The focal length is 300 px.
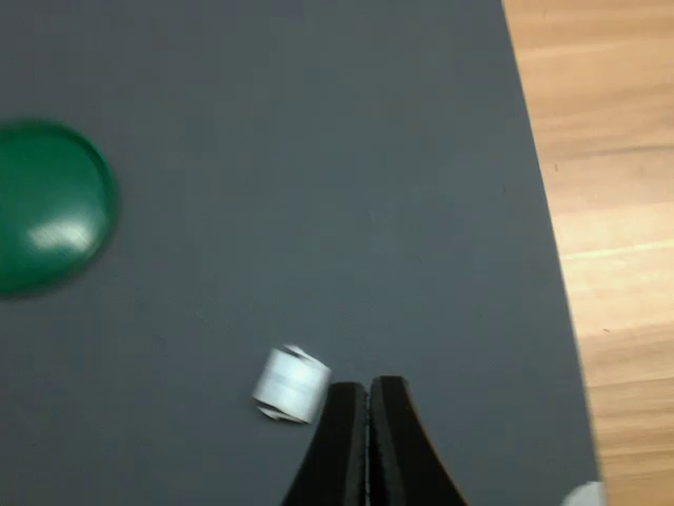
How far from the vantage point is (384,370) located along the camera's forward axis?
0.711 feet

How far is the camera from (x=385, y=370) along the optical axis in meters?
0.217

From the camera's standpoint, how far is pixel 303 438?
19.7cm

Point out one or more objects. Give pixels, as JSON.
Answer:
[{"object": "white terminal", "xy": [290, 383]}, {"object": "green lid", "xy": [47, 206]}]
